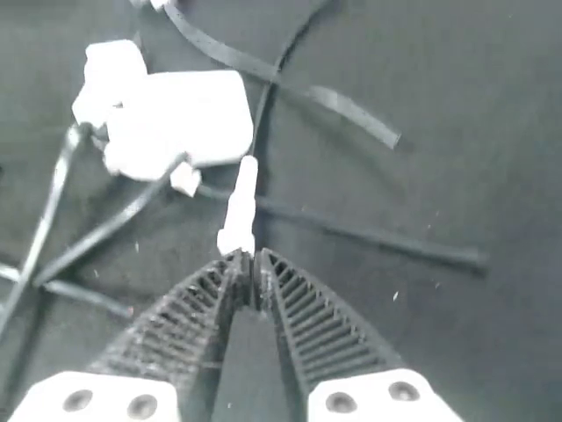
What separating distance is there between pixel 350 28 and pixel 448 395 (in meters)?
0.17

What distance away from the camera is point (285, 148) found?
0.611 feet

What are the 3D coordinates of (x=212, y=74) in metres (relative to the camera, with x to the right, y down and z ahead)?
(-0.027, -0.056, 0.172)

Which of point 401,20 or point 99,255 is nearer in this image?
point 99,255

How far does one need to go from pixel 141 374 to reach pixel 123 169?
0.11 m

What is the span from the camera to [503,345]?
171 mm

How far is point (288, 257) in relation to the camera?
0.17m

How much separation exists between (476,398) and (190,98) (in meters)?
0.17

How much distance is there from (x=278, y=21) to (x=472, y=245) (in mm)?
143

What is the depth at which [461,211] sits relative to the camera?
184mm

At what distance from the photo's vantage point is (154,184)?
0.561ft

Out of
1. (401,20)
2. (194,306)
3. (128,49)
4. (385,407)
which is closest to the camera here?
(385,407)

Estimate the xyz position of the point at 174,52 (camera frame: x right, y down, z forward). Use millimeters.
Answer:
(-49, -74, 194)

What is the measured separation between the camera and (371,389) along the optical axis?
75mm

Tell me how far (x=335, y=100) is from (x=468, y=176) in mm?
72

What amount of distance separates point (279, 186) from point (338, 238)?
3.5 centimetres

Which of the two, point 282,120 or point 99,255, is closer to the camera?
point 99,255

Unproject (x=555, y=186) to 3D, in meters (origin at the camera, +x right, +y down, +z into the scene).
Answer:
(0.133, -0.009, 0.190)

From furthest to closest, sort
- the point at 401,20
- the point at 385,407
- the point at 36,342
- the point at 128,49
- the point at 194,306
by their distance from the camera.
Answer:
the point at 401,20, the point at 128,49, the point at 36,342, the point at 194,306, the point at 385,407

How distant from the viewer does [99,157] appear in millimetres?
179

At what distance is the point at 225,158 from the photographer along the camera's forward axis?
7.04 inches

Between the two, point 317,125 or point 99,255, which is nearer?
point 99,255

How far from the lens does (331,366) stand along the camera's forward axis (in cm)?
8.3
